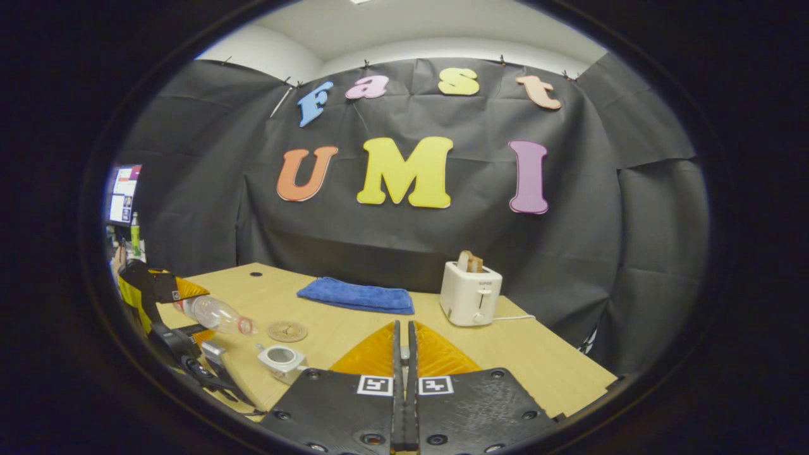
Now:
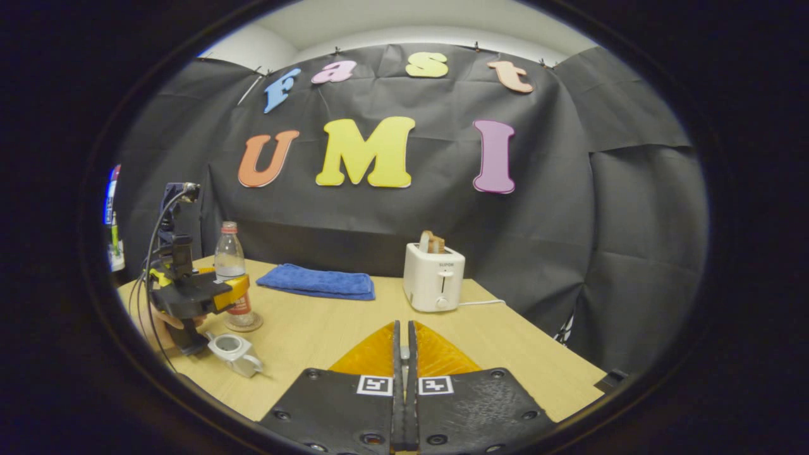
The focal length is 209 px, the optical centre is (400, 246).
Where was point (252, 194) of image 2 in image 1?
[292, 208]
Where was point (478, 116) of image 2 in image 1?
[512, 136]
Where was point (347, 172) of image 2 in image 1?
[388, 191]
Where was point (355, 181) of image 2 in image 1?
[396, 200]
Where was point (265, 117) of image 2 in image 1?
[301, 131]
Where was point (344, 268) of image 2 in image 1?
[383, 283]
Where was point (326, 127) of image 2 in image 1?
[365, 145]
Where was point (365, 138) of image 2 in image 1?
[405, 158]
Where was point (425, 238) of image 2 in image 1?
[463, 257]
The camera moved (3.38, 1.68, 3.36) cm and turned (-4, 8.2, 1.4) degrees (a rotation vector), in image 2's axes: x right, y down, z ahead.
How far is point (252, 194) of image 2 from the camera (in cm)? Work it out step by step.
Same point in image 1: (292, 208)
Lens distortion: too large to triangulate
Estimated depth ~ 69.1 cm
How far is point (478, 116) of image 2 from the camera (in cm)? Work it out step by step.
Same point in image 1: (512, 136)
Lens distortion: too large to triangulate
Estimated depth ~ 57.3 cm
